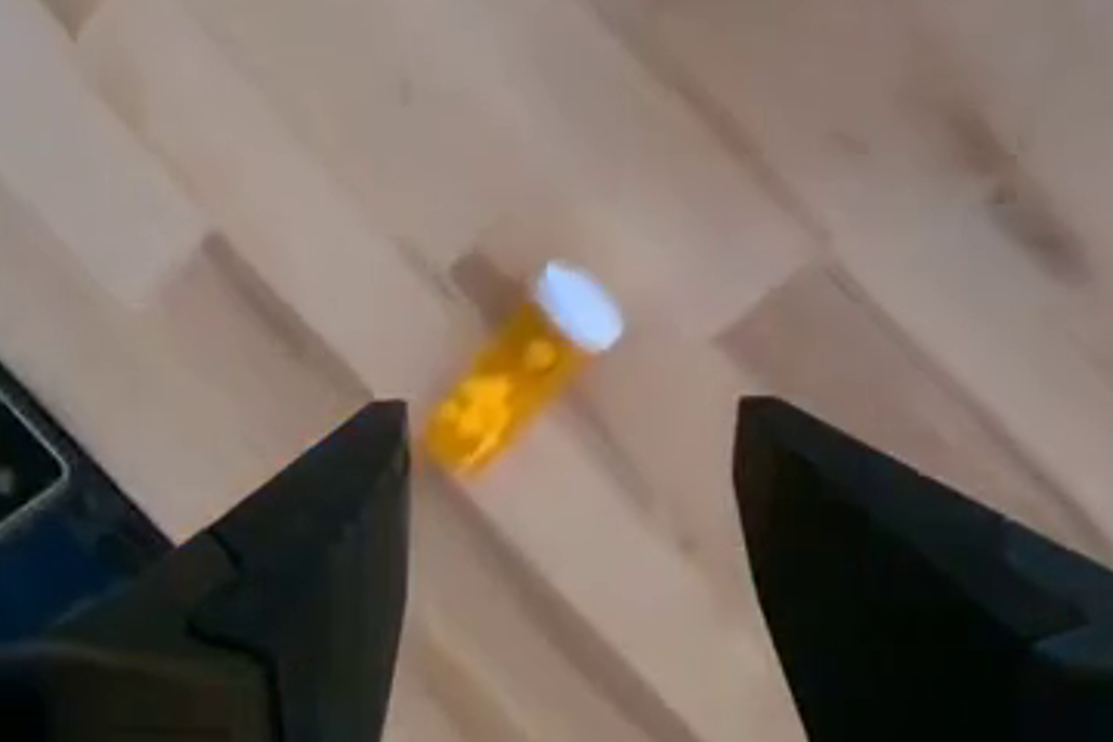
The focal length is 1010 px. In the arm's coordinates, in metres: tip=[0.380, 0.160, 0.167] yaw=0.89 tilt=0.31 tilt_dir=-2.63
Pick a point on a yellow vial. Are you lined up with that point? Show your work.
Yellow vial: at (567, 326)
Going straight down, the gripper lands at: (714, 186)
Gap right in the picture: about -0.035 m
Gap up in the picture: about -0.038 m
Picture right, in the arm's axes = (cos(yaw), sin(yaw)) = (cos(0.89), sin(0.89)) = (0.629, 0.777)
Picture up, in the arm's axes = (-sin(yaw), cos(yaw)) = (-0.777, 0.629)
Move = gap right * picture right + gap up * picture up = -0.035 * (0.629, 0.777) + (-0.038) * (-0.777, 0.629) = (0.008, -0.051) m
Target = tip + move = (0.380, 0.160) + (0.008, -0.051) = (0.388, 0.109) m
Length of the move = sqrt(0.008^2 + (-0.051)^2) = 0.052 m
Lined up (within 0.02 m)? 0.052 >= 0.02, so no
